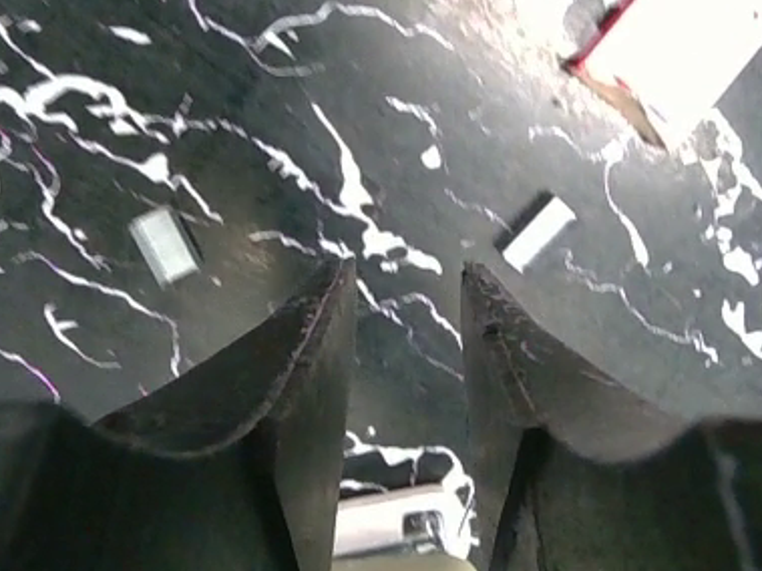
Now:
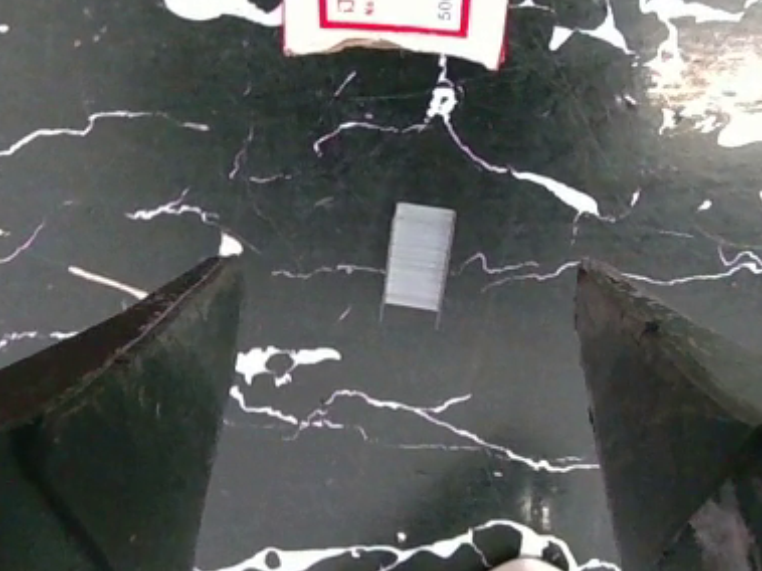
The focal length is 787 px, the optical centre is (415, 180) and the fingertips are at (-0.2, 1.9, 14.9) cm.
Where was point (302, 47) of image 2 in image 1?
[596, 73]
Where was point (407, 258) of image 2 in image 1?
[530, 230]
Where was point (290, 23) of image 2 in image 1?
[593, 57]
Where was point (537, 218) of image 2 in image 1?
[614, 248]
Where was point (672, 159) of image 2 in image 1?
[697, 256]
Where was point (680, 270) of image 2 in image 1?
[663, 324]
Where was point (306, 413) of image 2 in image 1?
[382, 298]
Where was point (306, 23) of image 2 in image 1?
[603, 64]
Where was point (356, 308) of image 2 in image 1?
[476, 245]
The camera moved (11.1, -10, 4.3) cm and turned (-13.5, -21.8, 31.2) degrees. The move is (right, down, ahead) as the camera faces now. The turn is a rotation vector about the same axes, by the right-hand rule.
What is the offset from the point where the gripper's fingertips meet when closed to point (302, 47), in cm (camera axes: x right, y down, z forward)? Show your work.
In image 1: (596, 73)
Lens distortion: small
With the camera's turn undone = (596, 73) rotated by (13.5, 21.8, -31.2) degrees = (807, -350)
Shift in x = 807 − 302 = 505 px
Pixels from centre = 807 − 415 = 392 px
Depth = (focal length × move right − pixels from centre × move ahead) ÷ shift = (787 × 11.1 − 392 × 4.3) ÷ 505 = (8735.7 − 1685.6) ÷ 505 = 7050.1 ÷ 505 = 14.0 cm
Right of the camera = (x − centre x) × depth ÷ focal length = (302 − 415) × 14.0 ÷ 787 = -2.0 cm
Down from the camera = (y − centre y) × depth ÷ focal length = (47 − 180) × 14.0 ÷ 787 = -2.4 cm
Offset = (right, down, depth) − fingertips = (-2.0, -2.4, 14.0) − (-0.2, 1.9, 14.9) = (-1.8, -4.3, -0.9) cm
Between the fingers? no
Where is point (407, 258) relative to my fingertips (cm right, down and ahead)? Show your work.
In image 1: (530, 230)
Lens distortion: small
With the camera's turn undone = (530, 230) rotated by (13.5, 21.8, -31.2) degrees = (820, -125)
Shift in x = 820 − 407 = 413 px
Pixels from centre = 820 − 415 = 405 px
Depth = (focal length × move right − pixels from centre × move ahead) ÷ shift = (787 × 11.1 − 405 × 4.3) ÷ 413 = (8735.7 − 1741.5) ÷ 413 = 6994.2 ÷ 413 = 16.9 cm
Right of the camera = (x − centre x) × depth ÷ focal length = (407 − 415) × 16.9 ÷ 787 = -0.2 cm
Down from the camera = (y − centre y) × depth ÷ focal length = (258 − 180) × 16.9 ÷ 787 = 1.7 cm
Offset = (right, down, depth) − fingertips = (-0.2, 1.7, 16.9) − (-0.2, 1.9, 14.9) = (0.0, -0.2, 2.0) cm
Between the fingers? maybe
